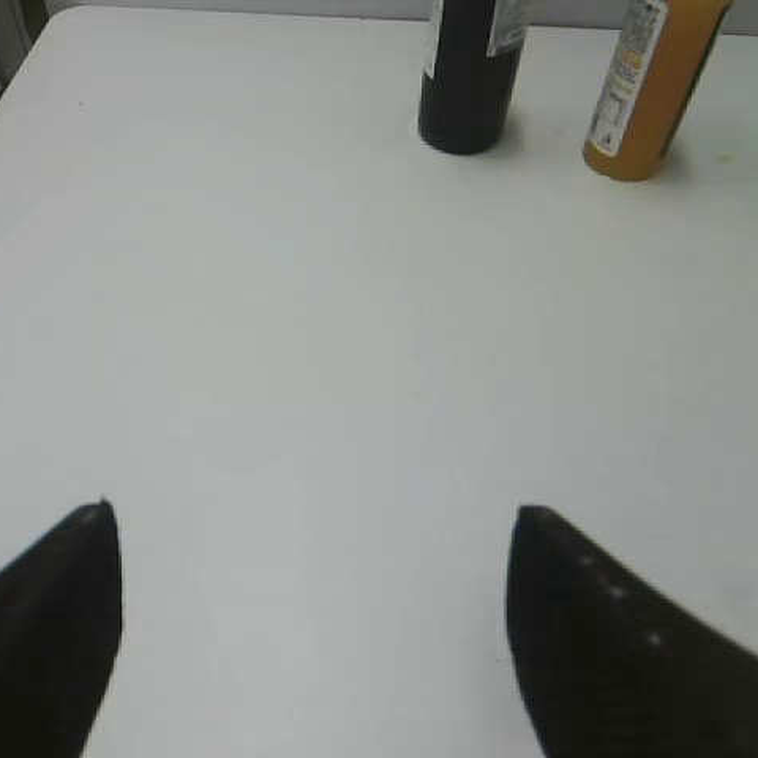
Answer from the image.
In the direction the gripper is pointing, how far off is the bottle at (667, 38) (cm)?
37.7 centimeters
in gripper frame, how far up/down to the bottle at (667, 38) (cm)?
8.3 centimeters up
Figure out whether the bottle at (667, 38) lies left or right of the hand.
right
